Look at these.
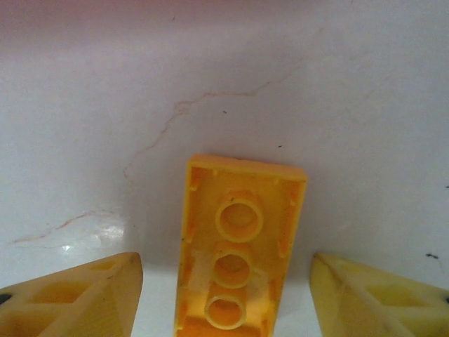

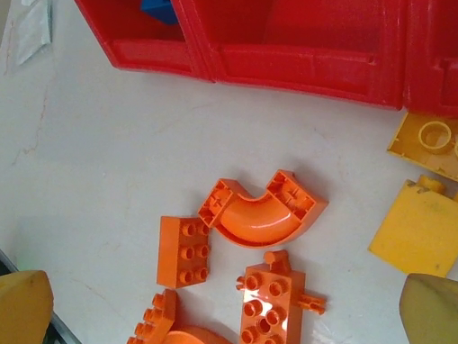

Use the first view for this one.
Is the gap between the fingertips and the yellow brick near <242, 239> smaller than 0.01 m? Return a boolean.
False
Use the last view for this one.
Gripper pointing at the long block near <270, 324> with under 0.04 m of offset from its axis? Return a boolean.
False
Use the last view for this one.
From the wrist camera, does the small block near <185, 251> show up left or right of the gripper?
Left
